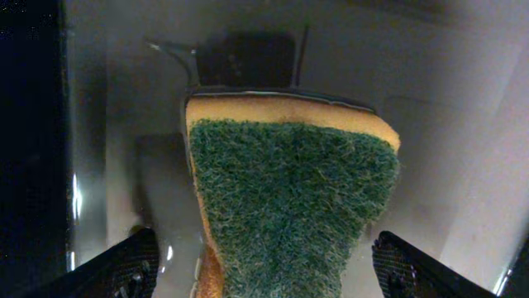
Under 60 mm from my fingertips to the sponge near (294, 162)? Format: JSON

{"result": true}

